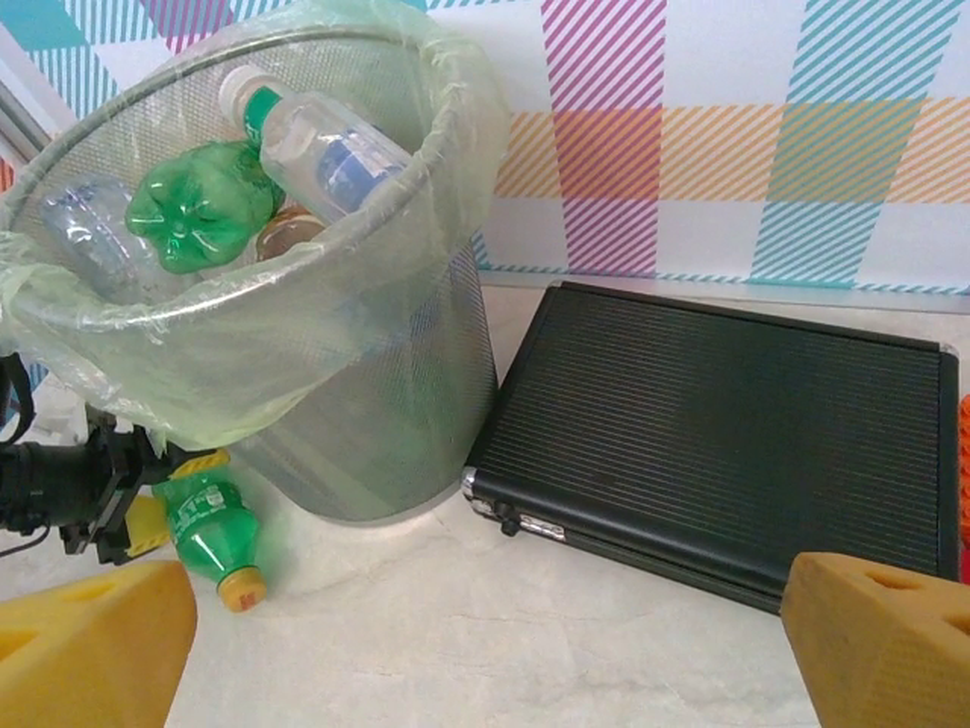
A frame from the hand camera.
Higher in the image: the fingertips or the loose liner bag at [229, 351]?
The loose liner bag at [229, 351] is higher in the image.
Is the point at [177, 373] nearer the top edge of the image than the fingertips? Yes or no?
Yes.
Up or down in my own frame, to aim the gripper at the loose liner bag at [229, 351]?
Shift down.
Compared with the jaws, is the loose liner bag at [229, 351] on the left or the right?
Should be left.
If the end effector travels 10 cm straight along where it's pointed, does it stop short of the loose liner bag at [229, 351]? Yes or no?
Yes
